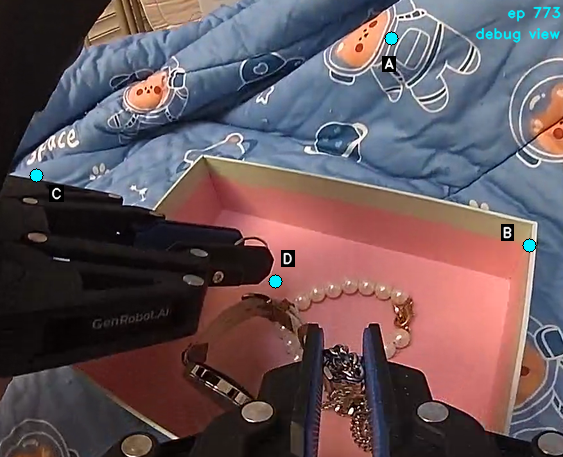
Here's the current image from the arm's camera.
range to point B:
15.5 centimeters
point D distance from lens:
22.8 centimeters
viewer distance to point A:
22.7 centimeters
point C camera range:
32.5 centimeters
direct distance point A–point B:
15.6 centimeters
